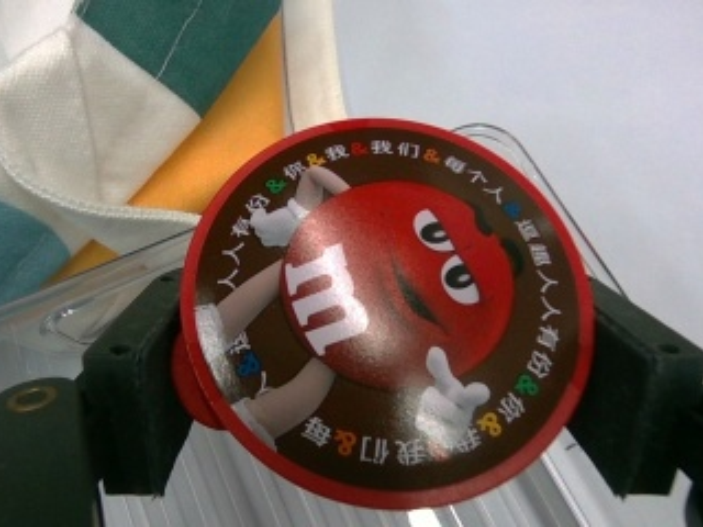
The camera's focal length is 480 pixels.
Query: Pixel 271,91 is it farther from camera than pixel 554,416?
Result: Yes.
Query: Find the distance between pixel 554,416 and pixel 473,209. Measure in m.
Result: 0.035
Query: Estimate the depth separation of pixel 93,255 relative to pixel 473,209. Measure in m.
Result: 0.049
